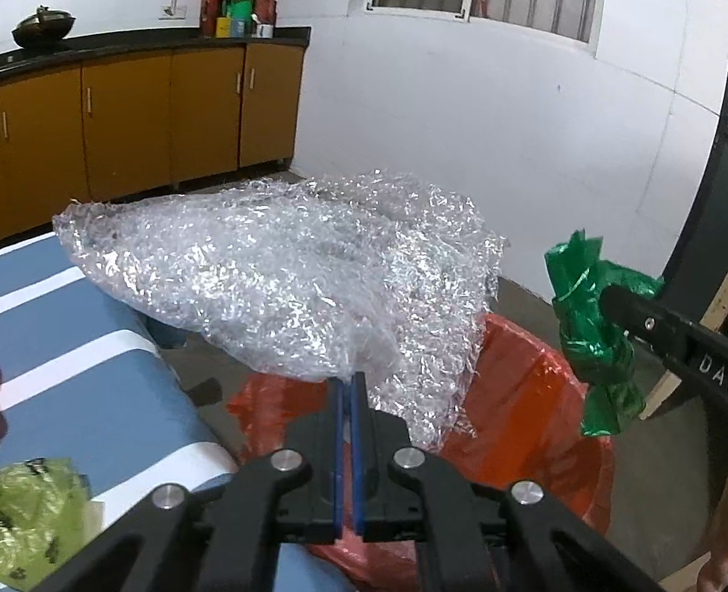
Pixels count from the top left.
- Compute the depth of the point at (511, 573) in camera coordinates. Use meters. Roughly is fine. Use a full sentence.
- The point at (511, 573) sits 0.06 meters from the camera.
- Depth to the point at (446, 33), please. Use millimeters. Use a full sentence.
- From the viewpoint of this photo, the point at (446, 33) is 1226 millimeters away.
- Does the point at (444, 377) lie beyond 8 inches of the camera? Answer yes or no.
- no
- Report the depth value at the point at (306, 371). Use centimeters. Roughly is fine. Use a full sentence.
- The range from the camera to the point at (306, 371) is 13 centimeters.
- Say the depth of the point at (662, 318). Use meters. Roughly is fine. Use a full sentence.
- The depth of the point at (662, 318) is 0.12 meters.
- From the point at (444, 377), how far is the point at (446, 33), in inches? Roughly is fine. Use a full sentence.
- The 3D distance between the point at (444, 377) and the point at (446, 33) comes to 61 inches.
